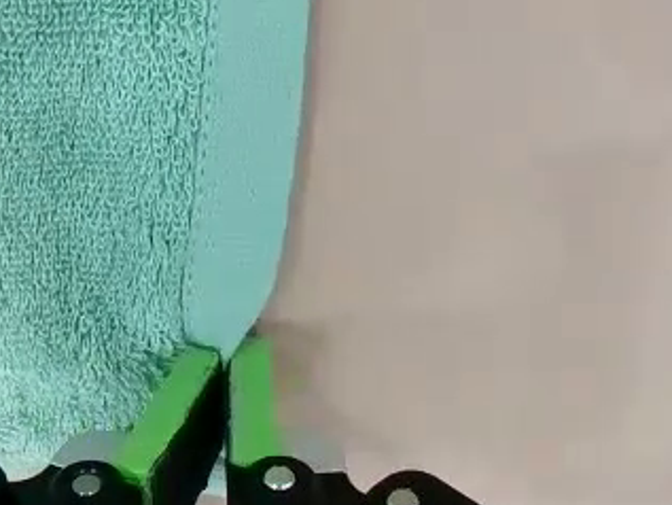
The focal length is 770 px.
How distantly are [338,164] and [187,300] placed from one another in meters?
0.04

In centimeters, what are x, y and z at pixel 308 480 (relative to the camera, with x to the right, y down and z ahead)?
(-0.3, 3.2, 10.5)

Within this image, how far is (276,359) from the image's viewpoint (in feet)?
0.53

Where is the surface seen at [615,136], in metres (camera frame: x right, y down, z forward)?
(0.062, -0.024, 0.159)

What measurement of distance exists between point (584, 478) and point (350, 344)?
7.9cm

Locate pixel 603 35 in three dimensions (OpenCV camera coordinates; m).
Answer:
(0.057, -0.044, 0.151)

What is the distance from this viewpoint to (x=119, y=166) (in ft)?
0.45

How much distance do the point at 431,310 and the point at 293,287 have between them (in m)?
0.03

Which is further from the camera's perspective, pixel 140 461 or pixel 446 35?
pixel 446 35

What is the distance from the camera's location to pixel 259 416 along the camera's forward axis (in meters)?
0.13

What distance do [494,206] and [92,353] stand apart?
0.09 metres

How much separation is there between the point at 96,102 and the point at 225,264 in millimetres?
40

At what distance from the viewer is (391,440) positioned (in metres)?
0.17

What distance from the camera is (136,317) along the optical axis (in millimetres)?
147

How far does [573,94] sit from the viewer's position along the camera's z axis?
0.15 metres

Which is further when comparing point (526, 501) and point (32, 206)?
point (526, 501)

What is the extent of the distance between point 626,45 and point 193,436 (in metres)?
0.12

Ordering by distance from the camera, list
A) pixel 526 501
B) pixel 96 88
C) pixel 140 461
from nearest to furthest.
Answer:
pixel 140 461, pixel 96 88, pixel 526 501

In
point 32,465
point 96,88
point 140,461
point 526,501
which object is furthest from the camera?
point 526,501

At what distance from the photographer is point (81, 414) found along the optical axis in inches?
5.95

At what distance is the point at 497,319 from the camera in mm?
168

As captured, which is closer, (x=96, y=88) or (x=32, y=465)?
(x=96, y=88)

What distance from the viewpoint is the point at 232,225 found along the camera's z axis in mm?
146
